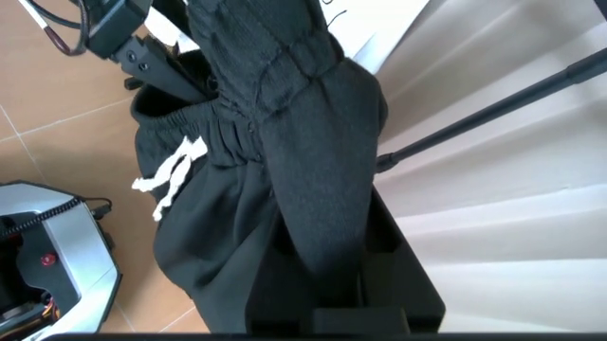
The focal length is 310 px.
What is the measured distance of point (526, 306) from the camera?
2.441 feet

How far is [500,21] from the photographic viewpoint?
0.575 metres

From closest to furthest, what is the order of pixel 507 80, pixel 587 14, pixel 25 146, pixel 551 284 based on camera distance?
pixel 587 14
pixel 507 80
pixel 551 284
pixel 25 146

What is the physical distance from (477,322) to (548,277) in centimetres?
34.6

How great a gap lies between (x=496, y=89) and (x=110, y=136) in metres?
1.220

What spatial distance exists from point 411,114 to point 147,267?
995mm

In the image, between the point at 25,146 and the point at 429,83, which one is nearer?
the point at 429,83

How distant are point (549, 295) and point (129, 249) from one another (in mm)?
1216

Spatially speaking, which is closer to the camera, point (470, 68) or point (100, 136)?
point (470, 68)

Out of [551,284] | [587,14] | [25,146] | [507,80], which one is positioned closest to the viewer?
[587,14]

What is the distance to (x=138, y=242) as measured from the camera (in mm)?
1082

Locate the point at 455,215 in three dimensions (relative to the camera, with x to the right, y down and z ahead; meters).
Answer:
(0.390, 0.117, 0.773)

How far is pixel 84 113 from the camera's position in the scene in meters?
1.126

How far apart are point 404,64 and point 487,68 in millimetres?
193

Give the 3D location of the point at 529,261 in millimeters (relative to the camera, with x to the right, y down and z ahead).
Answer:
(497, 202, 661)

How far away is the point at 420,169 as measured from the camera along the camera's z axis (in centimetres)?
87.8

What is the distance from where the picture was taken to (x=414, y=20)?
59.5cm

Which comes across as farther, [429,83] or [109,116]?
[109,116]

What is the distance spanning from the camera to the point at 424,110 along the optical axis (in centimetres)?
71.8

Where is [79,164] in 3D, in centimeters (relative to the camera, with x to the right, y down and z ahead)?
(-78.2, -1.8, 107.3)

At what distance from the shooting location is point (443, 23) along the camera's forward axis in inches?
23.25

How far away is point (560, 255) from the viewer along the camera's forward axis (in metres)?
0.607

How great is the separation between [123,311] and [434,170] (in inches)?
42.13
